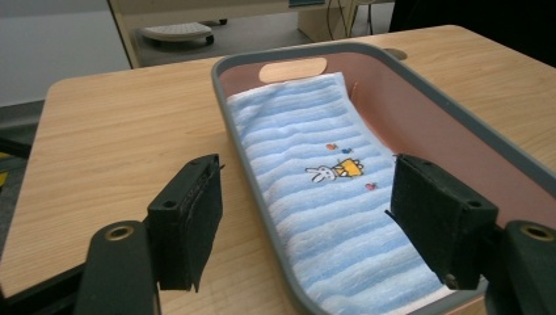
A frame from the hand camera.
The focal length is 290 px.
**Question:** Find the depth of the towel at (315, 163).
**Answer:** ~27.6 cm

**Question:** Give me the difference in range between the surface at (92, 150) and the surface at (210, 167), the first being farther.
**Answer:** ~22.3 cm

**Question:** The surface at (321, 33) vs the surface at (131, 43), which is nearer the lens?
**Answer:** the surface at (131, 43)

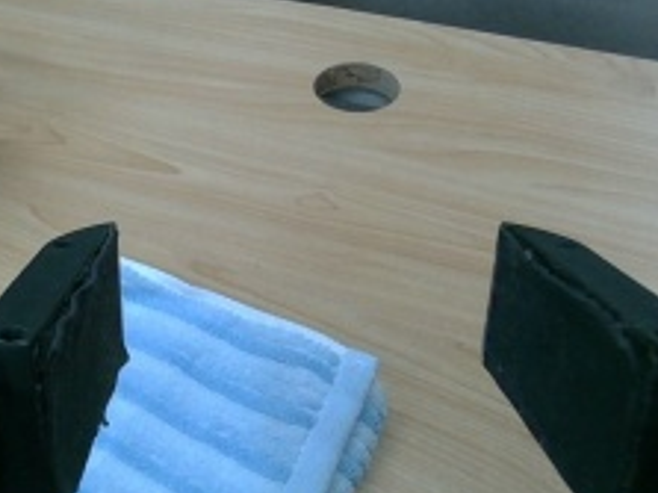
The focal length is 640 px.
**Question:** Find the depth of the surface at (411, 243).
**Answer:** ~29.4 cm

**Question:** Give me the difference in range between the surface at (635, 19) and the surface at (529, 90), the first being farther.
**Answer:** ~119.1 cm

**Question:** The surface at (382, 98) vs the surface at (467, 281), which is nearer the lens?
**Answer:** the surface at (467, 281)

